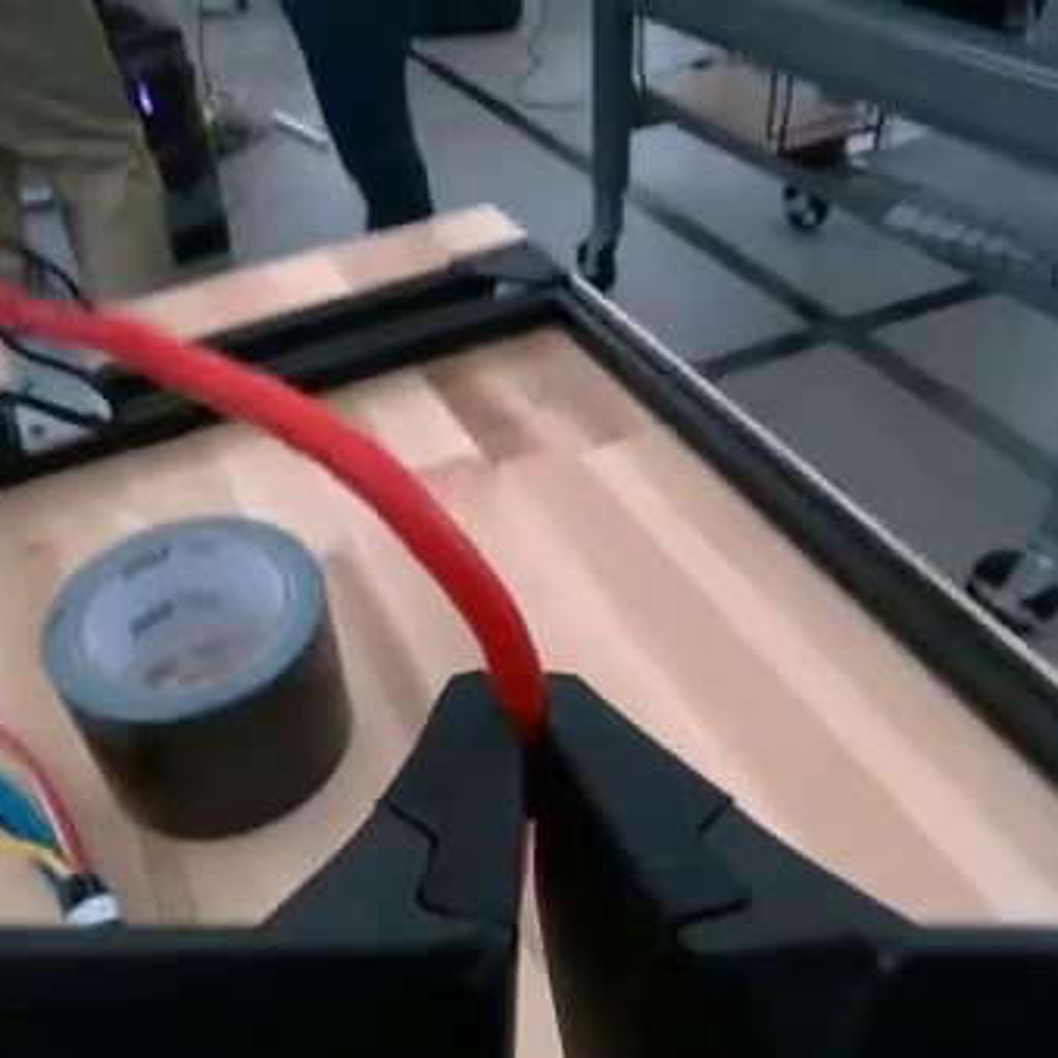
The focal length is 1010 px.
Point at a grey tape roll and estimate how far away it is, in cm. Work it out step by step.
Pixel: (188, 644)
Edge pixels: (141, 533), (280, 813)
Apparent span = √((280 - 141)² + (813 - 533)²) = 313 px
Actual span ≈ 12.4 cm
Distance = focal length × actual span / apparent span = 1010 × 12.4 / 313 = 40.0 cm
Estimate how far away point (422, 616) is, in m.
0.462
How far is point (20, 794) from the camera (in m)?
0.402
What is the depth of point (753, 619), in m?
0.439
